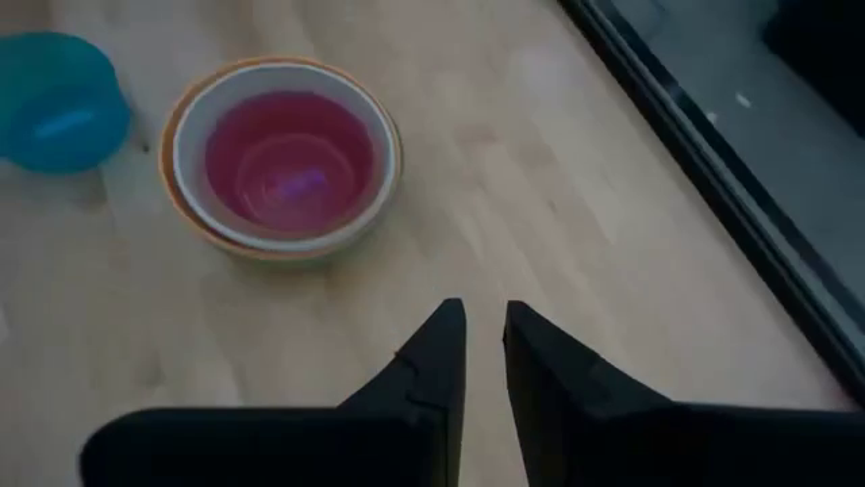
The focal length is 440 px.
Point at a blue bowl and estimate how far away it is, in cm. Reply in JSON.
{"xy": [64, 108], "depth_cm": 38.6}
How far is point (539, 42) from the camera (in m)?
0.508
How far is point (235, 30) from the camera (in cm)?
45.2
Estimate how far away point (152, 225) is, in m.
0.362
